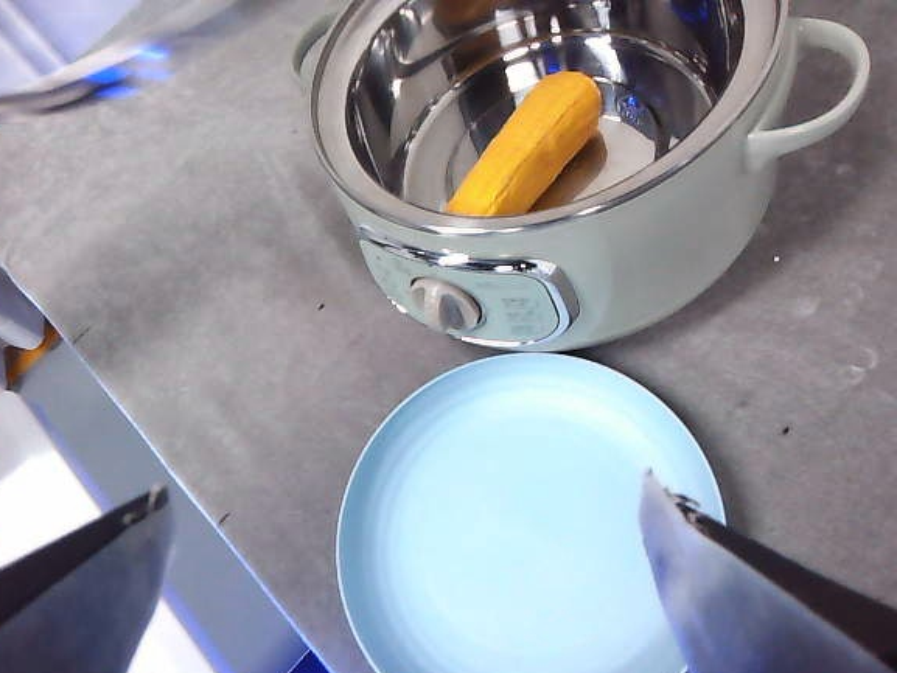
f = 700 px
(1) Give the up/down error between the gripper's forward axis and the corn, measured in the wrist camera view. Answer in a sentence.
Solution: To line the gripper up with the corn in its own frame, it must move 4.9 centimeters up.
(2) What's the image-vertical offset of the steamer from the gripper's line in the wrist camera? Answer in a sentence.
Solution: Relative to where the jaws point in the wrist view, the steamer is 3.2 centimeters up.
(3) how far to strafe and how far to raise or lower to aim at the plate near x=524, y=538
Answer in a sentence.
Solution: To center the plate on the tool axis, the gripper moves 6.1 centimeters right and 14.7 centimeters down.
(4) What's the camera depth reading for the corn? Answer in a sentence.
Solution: The corn has a depth from the camera of 38.3 centimeters.
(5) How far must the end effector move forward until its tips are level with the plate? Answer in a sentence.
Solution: Along the gripper's pointing direction, the plate lies ahead of the fingertips by 20.1 centimeters.
